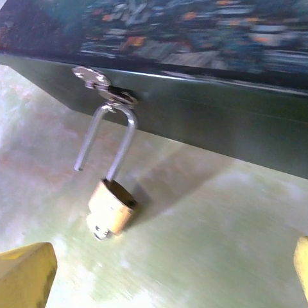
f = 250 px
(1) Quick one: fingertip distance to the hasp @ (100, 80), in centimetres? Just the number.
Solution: 8.3
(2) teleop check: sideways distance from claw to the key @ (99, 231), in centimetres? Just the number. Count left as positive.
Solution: 5.2
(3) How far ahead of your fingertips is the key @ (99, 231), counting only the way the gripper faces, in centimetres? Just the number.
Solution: 6.9
